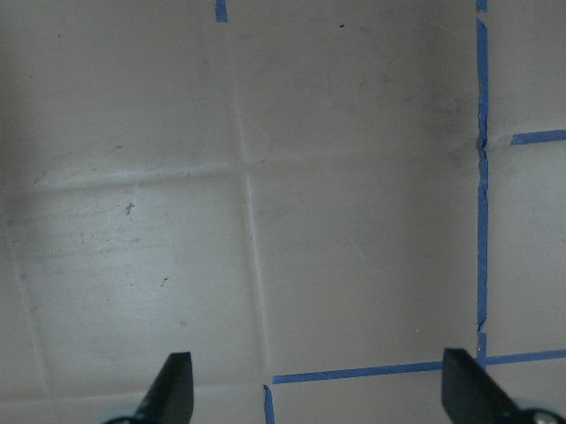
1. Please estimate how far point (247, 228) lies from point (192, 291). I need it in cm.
9.2 centimetres
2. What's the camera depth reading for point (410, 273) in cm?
43.0 centimetres
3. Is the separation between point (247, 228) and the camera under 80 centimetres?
yes
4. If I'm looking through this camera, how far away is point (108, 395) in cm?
46.4 centimetres
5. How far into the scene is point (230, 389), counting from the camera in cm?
46.1 centimetres
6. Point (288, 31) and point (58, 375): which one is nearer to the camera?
point (288, 31)
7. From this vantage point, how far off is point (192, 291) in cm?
43.6 centimetres
